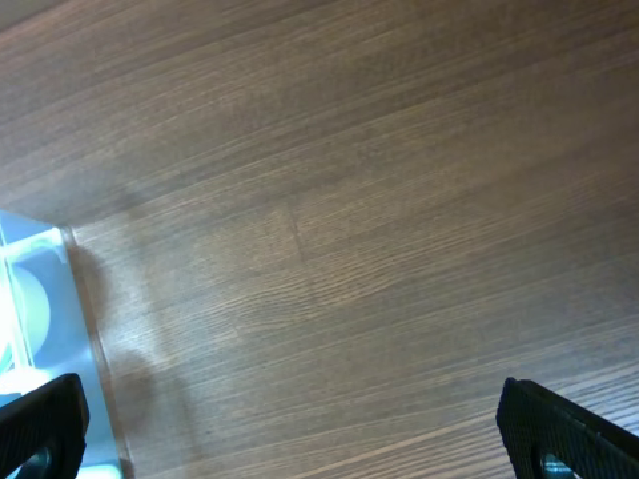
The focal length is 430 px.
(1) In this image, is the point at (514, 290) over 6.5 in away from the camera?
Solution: yes
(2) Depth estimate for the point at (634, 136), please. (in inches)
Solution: 14.1 in
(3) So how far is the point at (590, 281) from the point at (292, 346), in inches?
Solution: 9.8 in
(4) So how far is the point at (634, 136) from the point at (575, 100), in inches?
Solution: 2.1 in
